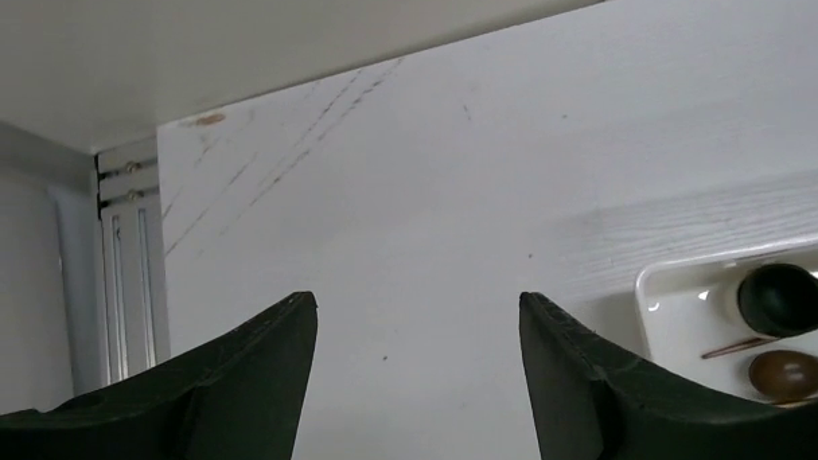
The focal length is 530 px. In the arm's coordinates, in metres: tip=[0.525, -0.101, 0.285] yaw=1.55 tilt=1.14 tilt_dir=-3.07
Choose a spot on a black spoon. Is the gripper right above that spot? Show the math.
Black spoon: at (785, 301)
Spot straight below the gripper: (492, 346)
Offset right in the image ≈ 0.187 m
Offset up in the image ≈ 0.022 m
Image right, in the arm's axes = (cos(yaw), sin(yaw)) = (cos(1.55), sin(1.55)) = (0.021, 1.000)
Image up, in the arm's axes = (-sin(yaw), cos(yaw)) = (-1.000, 0.021)
Move = offset right × image right + offset up × image up = 0.187 × (0.021, 1.000) + 0.022 × (-1.000, 0.021) = (-0.018, 0.187) m
Target = tip + move = (0.525, -0.101) + (-0.018, 0.187) = (0.507, 0.086) m
Length of the move = √((-0.018)² + 0.187²) = 0.188 m
Lined up (within 0.02 m)? 0.188 ≥ 0.02, so no
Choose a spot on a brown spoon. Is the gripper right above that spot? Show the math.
Brown spoon: at (787, 375)
Spot straight below the gripper: (492, 346)
Offset right in the image ≈ 0.194 m
Offset up in the image ≈ -0.023 m
Image right, in the arm's axes = (cos(yaw), sin(yaw)) = (cos(1.55), sin(1.55)) = (0.021, 1.000)
Image up, in the arm's axes = (-sin(yaw), cos(yaw)) = (-1.000, 0.021)
Move = offset right × image right + offset up × image up = 0.194 × (0.021, 1.000) + (-0.023) × (-1.000, 0.021) = (0.027, 0.194) m
Target = tip + move = (0.525, -0.101) + (0.027, 0.194) = (0.552, 0.093) m
Length of the move = √(0.027² + 0.194²) = 0.196 m
Lined up (within 0.02 m)? 0.196 ≥ 0.02, so no
